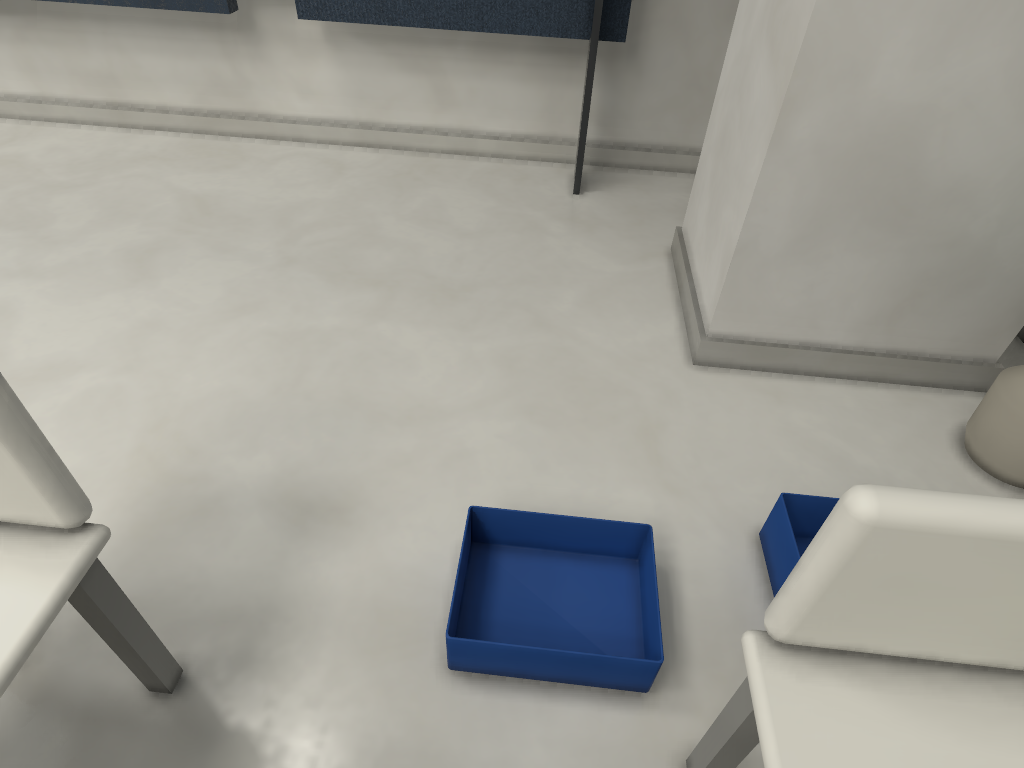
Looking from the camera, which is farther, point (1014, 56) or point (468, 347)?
point (468, 347)

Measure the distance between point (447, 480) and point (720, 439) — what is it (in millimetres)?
769

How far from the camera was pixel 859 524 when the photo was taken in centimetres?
61.2

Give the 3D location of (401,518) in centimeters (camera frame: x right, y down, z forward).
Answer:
(-26.6, 32.4, 146.3)

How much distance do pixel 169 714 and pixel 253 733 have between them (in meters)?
0.166

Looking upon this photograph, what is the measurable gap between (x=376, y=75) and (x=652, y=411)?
2224 mm

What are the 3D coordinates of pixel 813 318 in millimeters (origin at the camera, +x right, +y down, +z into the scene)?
(895, -194, 1803)

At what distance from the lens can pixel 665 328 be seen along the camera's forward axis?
6.813ft

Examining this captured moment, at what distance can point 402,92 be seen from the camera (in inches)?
117.12

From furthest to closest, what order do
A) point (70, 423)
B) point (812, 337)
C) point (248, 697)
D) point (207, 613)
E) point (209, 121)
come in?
1. point (209, 121)
2. point (812, 337)
3. point (70, 423)
4. point (207, 613)
5. point (248, 697)

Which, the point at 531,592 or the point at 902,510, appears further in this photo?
the point at 531,592

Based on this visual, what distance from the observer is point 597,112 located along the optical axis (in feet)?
9.675

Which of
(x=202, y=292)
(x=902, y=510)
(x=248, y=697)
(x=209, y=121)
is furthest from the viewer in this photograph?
(x=209, y=121)

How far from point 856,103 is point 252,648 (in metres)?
1.779

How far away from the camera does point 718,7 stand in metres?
2.614

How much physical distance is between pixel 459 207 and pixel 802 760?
2385 millimetres

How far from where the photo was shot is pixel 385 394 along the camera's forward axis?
177.9 cm

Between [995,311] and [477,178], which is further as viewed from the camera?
[477,178]

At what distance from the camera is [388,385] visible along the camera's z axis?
180.8cm

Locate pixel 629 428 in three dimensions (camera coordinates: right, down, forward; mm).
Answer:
(332, 126, 1718)

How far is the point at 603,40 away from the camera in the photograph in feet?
8.352

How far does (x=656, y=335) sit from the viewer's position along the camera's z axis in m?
2.045

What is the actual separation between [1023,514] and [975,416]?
4.307 ft
